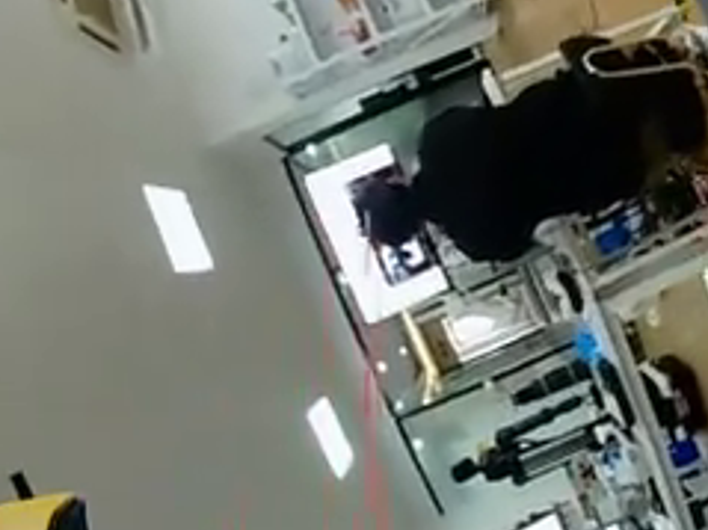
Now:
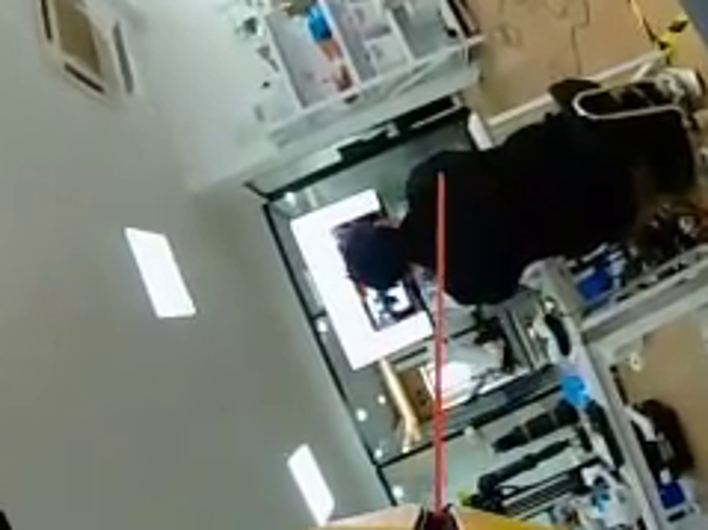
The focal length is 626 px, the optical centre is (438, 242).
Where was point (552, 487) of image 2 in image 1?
[568, 442]
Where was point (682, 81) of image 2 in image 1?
[698, 37]
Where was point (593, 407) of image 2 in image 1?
[605, 364]
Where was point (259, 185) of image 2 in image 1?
[278, 138]
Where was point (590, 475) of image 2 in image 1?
[603, 432]
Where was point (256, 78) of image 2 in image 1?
[273, 32]
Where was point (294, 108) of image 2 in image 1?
[312, 61]
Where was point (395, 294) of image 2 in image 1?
[409, 249]
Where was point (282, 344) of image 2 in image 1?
[302, 298]
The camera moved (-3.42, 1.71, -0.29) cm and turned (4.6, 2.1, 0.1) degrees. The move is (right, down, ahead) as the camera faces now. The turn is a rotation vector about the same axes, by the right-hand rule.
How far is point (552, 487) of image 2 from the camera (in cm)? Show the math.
In image 1: (568, 442)
Lens distortion: too large to triangulate
Depth ~ 393.0 cm
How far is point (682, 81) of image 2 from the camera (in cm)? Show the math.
In image 1: (698, 37)
Lens distortion: too large to triangulate
Depth ~ 192.1 cm
